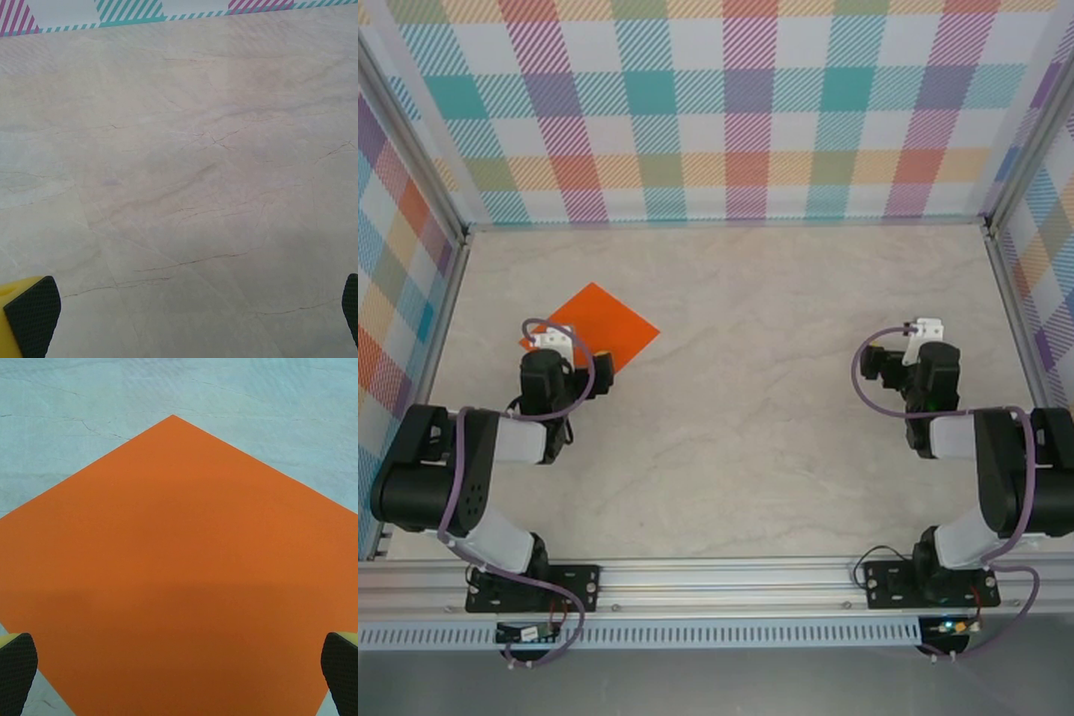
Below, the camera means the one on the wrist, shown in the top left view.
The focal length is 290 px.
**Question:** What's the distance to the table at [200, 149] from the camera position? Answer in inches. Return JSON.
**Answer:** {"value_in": 8.8}

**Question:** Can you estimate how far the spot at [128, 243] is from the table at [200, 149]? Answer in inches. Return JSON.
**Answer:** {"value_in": 3.5}

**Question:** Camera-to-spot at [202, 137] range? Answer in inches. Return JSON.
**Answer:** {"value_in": 9.1}

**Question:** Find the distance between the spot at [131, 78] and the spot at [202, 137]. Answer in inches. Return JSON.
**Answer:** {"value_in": 4.5}

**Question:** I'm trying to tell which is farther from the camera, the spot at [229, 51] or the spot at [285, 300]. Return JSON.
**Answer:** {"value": "spot at [229, 51]"}

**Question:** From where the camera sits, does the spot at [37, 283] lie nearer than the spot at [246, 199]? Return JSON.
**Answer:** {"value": true}

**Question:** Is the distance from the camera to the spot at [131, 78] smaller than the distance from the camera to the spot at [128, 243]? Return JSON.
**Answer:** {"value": false}

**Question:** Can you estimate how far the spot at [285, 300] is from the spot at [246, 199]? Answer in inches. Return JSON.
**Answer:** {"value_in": 2.6}

